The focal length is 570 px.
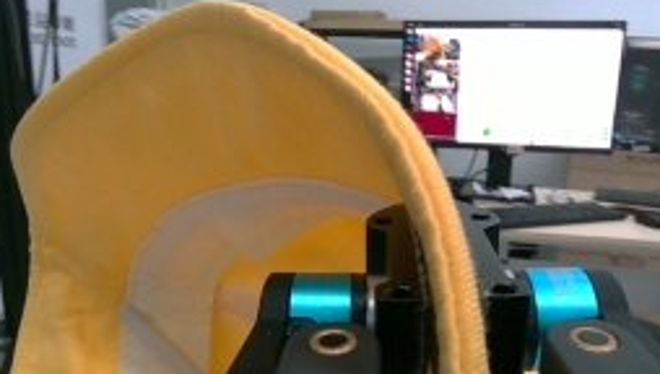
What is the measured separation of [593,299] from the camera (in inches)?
3.29

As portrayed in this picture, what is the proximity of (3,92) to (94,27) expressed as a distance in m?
1.067

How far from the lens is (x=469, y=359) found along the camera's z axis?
74 mm

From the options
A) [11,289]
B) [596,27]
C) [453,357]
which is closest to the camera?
[453,357]

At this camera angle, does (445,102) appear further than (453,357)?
Yes

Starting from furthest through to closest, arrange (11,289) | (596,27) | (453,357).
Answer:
(596,27), (11,289), (453,357)

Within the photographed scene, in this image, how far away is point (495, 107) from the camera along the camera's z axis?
161.5cm

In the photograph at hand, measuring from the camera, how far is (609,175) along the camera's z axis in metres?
2.237

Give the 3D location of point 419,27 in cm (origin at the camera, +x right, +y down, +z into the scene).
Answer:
(26.0, -45.4, 164.0)

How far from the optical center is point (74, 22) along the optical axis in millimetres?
2107

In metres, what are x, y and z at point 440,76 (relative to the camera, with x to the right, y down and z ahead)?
(0.323, -0.317, 1.647)

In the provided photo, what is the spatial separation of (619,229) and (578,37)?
542 mm

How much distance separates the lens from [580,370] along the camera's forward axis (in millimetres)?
64

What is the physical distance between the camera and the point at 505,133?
5.313ft

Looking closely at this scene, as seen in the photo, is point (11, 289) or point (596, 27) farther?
point (596, 27)

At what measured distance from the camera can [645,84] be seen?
155.8 cm

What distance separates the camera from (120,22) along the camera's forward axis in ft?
8.659

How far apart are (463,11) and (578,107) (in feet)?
4.790

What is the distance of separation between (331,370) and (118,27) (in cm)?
278.7

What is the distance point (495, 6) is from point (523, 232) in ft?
5.890

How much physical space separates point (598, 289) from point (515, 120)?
1.612 meters

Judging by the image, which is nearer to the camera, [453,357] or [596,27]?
[453,357]

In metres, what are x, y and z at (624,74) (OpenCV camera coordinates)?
(0.834, -0.318, 1.563)
